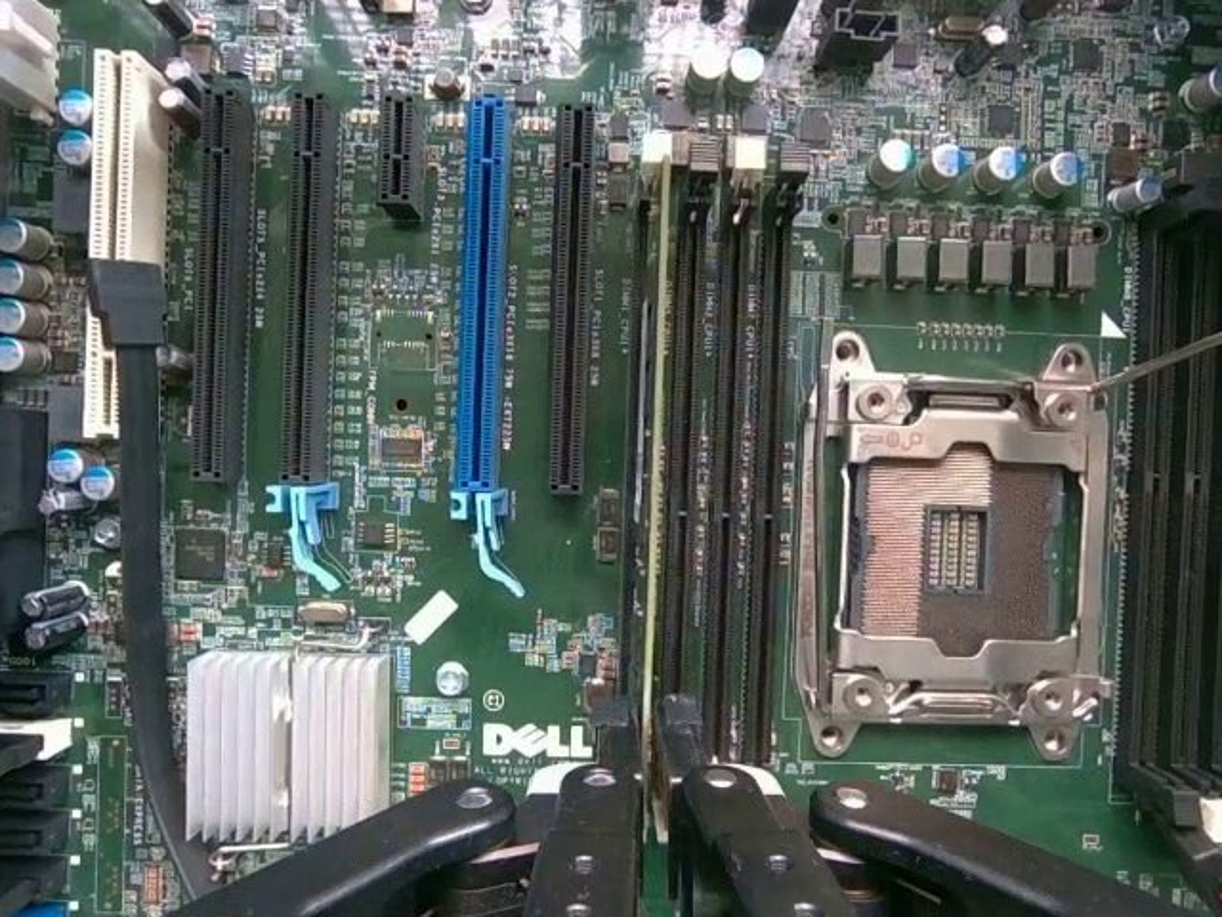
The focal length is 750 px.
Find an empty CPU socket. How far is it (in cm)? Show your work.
Location: (955, 543)
Opposite edges: (951, 723), (957, 377)
Size in the image = √((957 − 951)² + (723 − 377)²) = 346 px
Actual size ≈ 8.3 cm
Depth = focal length × actual size / size in the image = 750 × 8.3 / 346 = 18.0 cm
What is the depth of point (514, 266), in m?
0.181
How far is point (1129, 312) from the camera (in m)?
0.184
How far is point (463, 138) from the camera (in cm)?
18.0
